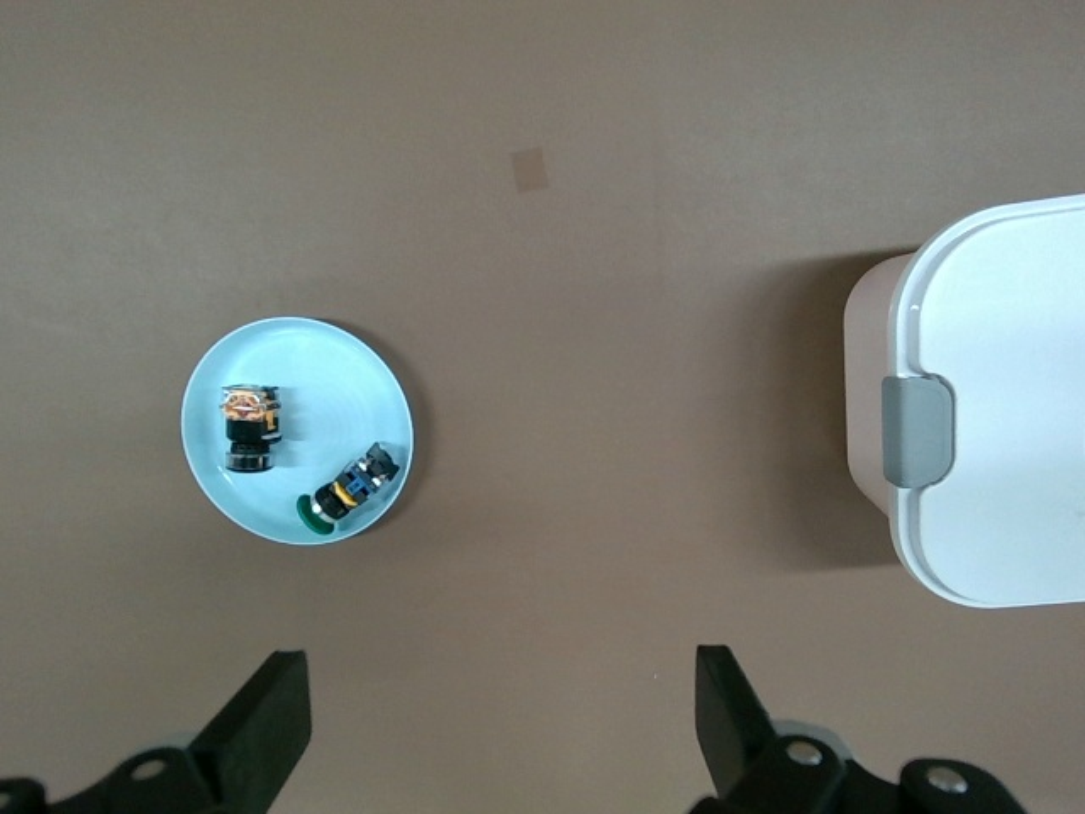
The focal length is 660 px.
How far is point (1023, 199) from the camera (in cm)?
49.1
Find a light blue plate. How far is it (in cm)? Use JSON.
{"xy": [344, 402], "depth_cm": 52.8}
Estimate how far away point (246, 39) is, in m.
0.48
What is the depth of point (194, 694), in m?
0.58
